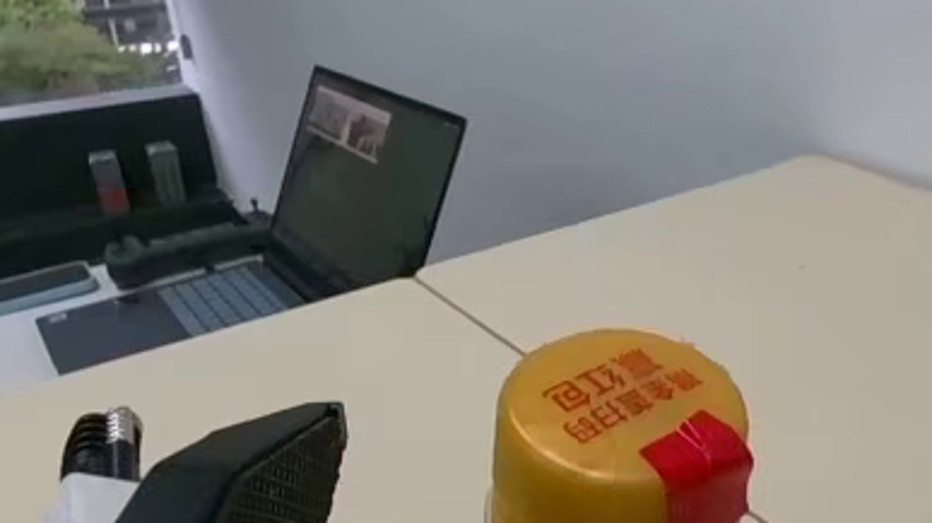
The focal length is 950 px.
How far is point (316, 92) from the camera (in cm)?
88.3
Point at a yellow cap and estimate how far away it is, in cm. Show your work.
Location: (603, 408)
Edge pixels: (493, 464), (746, 478)
Apparent size = sqrt((746 - 493)**2 + (478 - 464)**2) = 253 px
Physical size ~ 2.5 cm
Depth = focal length * physical size / apparent size = 950 * 2.5 / 253 = 9.4 cm
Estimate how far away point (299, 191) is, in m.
0.897
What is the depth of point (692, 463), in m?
0.091
